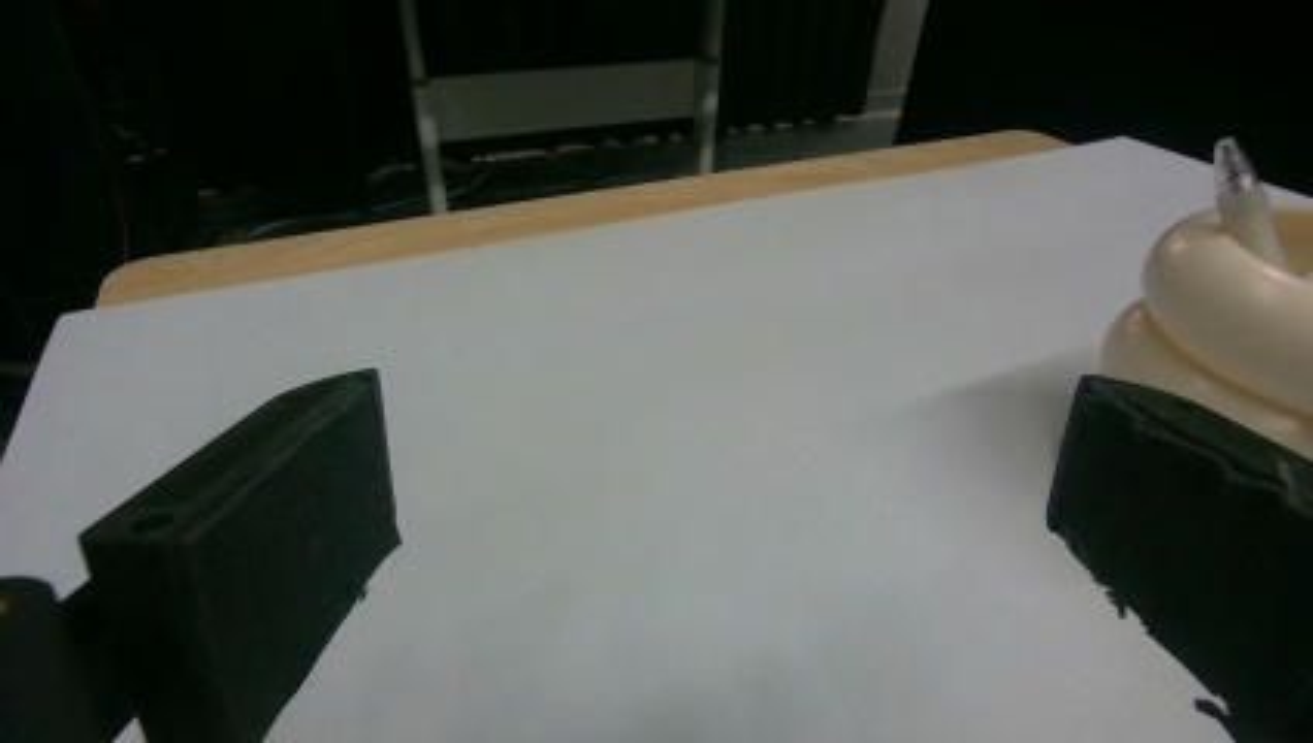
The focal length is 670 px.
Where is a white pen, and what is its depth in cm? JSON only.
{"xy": [1243, 193], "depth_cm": 20.1}
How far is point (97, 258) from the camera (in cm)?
117.9
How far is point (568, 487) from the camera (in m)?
0.247
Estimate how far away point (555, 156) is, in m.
2.180
